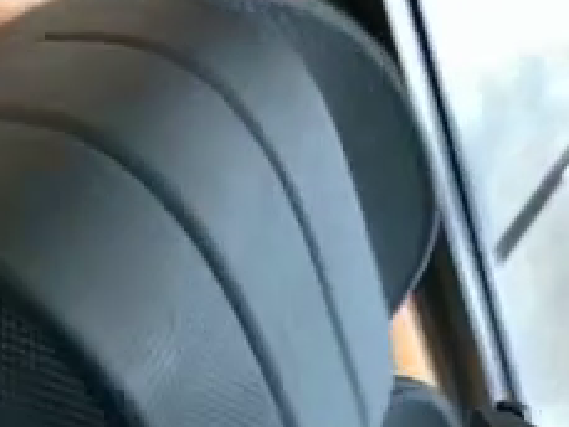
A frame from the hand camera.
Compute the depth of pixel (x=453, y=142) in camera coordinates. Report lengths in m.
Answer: 0.22
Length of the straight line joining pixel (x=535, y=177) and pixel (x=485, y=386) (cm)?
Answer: 222
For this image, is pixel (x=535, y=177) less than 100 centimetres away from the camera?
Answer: nope
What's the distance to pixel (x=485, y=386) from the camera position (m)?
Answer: 0.25
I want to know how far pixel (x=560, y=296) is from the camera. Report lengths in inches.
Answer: 102
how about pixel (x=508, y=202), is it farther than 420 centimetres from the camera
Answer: nope
